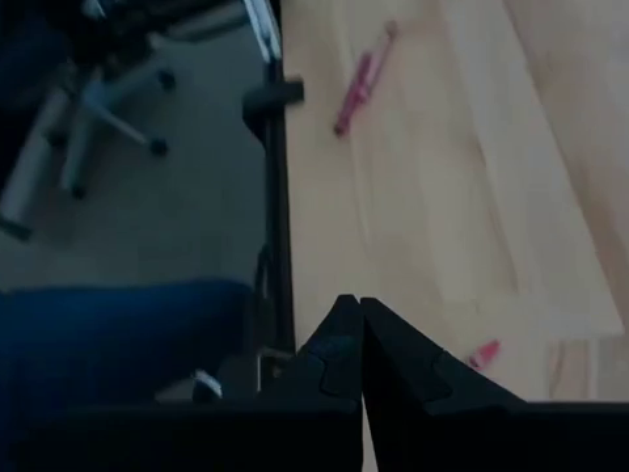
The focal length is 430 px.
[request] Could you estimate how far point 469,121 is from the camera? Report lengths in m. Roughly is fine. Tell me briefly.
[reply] Point 469,121 appears at a camera distance of 0.31 m.
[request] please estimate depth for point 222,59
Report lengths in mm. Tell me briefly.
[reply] Along the camera's viewing axis, point 222,59 is 1794 mm out.
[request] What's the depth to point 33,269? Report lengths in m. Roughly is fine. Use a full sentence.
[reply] In this image, the depth of point 33,269 is roughly 1.72 m.
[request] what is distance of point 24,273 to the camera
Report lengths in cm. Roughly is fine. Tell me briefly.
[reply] In camera coordinates, point 24,273 has a depth of 173 cm.
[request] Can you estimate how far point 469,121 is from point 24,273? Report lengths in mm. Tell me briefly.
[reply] The distance of point 24,273 from point 469,121 is about 1923 mm.
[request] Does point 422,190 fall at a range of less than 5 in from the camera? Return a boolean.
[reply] False
